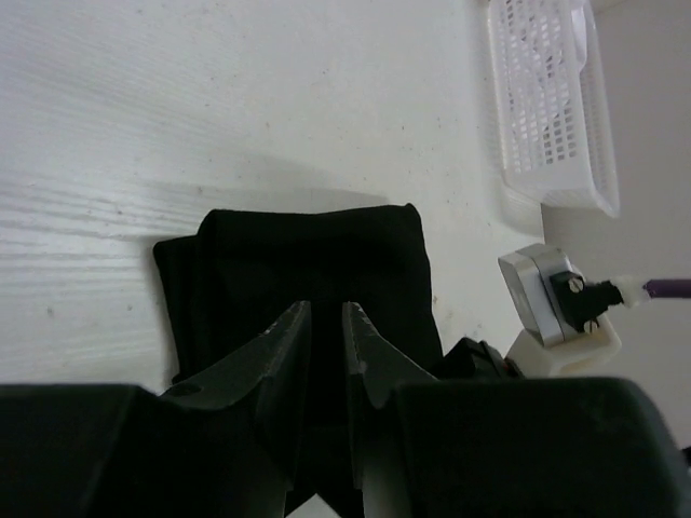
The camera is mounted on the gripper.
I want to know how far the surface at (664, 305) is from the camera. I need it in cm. 61.6cm
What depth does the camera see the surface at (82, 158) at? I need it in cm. 17.8cm
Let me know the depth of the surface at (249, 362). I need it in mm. 90mm
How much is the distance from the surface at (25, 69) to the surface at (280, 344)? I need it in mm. 161mm
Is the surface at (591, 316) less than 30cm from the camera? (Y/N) Y
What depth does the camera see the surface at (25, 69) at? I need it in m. 0.166m
